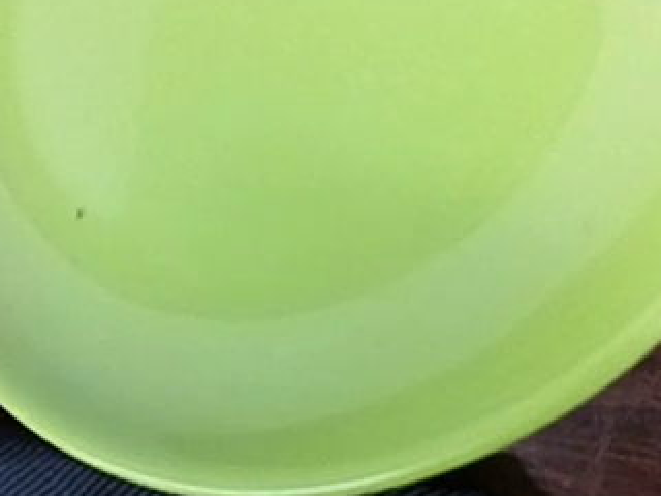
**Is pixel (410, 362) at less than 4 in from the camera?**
Yes

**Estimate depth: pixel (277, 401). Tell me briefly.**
The depth at pixel (277, 401) is 3.2 in.

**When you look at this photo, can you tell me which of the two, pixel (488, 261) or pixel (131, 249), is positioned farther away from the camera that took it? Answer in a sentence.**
Of the two, pixel (488, 261) and pixel (131, 249), the farther is pixel (131, 249).

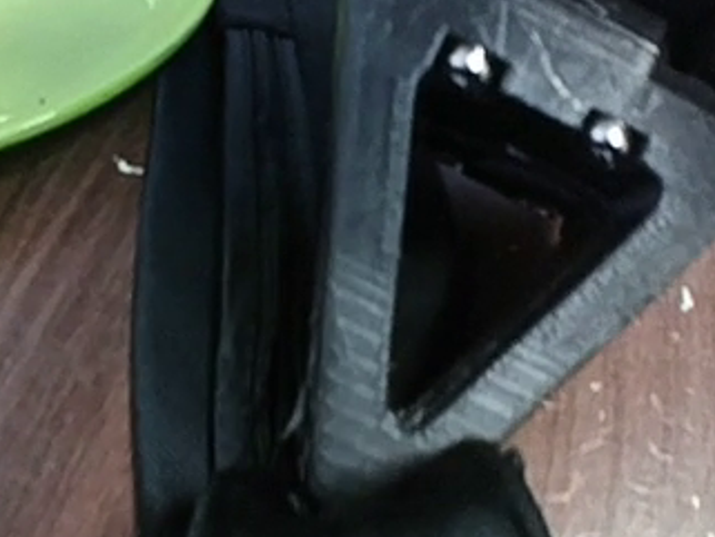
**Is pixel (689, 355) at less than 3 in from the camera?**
No

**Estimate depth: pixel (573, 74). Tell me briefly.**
The depth at pixel (573, 74) is 3.6 in.

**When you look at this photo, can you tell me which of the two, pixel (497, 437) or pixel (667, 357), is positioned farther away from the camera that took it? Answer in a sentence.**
Of the two, pixel (497, 437) and pixel (667, 357), the farther is pixel (667, 357).

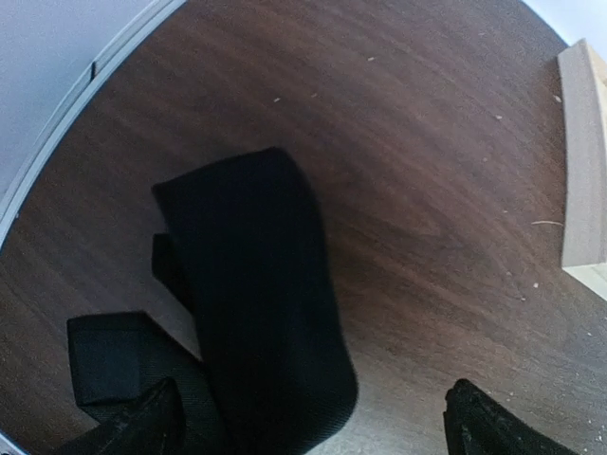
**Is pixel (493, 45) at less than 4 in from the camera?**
No

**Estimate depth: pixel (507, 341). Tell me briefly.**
The depth at pixel (507, 341) is 8.3 in.

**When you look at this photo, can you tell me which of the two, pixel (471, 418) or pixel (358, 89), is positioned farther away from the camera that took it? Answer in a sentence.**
Of the two, pixel (471, 418) and pixel (358, 89), the farther is pixel (358, 89).

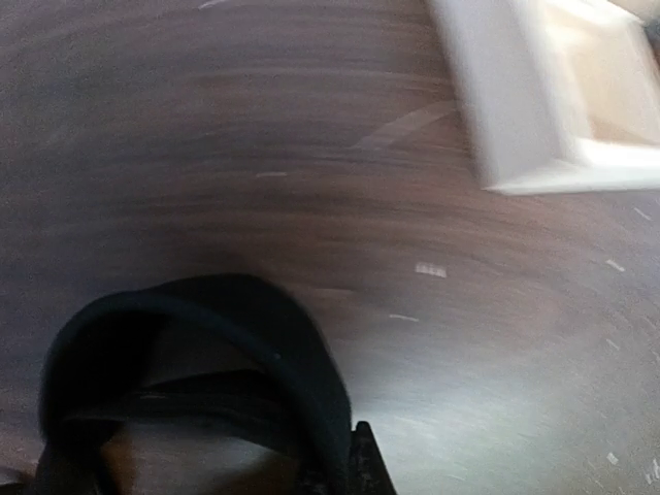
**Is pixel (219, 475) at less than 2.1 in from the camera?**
No

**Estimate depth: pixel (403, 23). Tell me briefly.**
The depth at pixel (403, 23) is 5.4 in.

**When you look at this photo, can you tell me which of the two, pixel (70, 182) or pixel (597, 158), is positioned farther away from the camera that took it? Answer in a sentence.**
Of the two, pixel (70, 182) and pixel (597, 158), the farther is pixel (70, 182).

